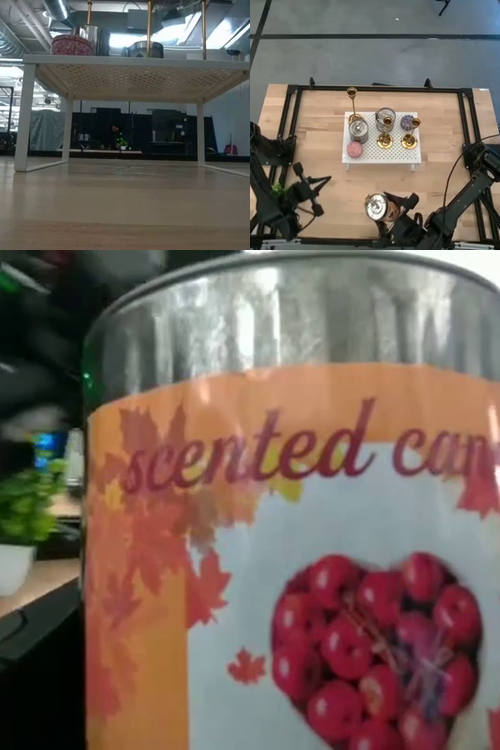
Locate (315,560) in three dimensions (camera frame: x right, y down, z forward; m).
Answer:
(0.009, 0.008, 0.060)

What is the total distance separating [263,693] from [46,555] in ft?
1.75

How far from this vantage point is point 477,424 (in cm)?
6.5

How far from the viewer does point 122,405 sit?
7.0cm

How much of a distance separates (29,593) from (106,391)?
46.6cm

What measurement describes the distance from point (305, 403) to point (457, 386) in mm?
23

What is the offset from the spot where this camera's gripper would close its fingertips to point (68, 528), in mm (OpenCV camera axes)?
(-240, 18, 461)

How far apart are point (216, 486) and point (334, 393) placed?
0.02 meters

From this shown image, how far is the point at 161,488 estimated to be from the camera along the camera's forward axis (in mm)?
65

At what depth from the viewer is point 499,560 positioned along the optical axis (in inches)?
2.51

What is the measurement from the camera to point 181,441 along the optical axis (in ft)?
0.21

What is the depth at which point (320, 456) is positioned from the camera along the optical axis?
0.06 metres

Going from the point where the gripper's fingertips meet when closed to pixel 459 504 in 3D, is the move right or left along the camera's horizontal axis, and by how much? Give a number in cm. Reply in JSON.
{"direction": "right", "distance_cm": 1.7}

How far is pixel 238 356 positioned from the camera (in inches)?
2.49

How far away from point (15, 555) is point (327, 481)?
44.2 cm

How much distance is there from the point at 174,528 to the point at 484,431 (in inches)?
1.86

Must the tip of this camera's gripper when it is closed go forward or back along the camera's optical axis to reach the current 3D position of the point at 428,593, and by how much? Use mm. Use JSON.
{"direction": "back", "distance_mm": 49}

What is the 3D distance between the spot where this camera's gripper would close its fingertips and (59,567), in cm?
48.4

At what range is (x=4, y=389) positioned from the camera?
22.7 cm

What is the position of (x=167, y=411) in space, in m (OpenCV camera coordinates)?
(-0.012, -0.013, 0.065)

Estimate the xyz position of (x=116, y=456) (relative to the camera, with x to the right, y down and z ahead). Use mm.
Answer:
(-21, -7, 71)

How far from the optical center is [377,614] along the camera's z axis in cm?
5.9
